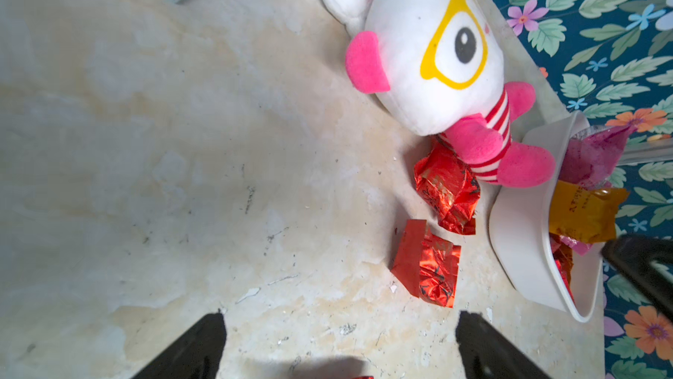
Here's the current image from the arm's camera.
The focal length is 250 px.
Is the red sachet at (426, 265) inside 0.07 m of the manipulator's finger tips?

No.

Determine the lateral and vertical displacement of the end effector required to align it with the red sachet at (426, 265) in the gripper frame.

0.061 m to the right / 0.051 m down.

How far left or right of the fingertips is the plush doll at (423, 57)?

0.048 m to the right.

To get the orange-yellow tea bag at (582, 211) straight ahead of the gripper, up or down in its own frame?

Down.

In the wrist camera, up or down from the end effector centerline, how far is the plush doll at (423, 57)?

0.084 m up.

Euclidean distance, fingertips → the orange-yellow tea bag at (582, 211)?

Around 0.281 m.

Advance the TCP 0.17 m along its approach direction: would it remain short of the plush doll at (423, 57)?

No.

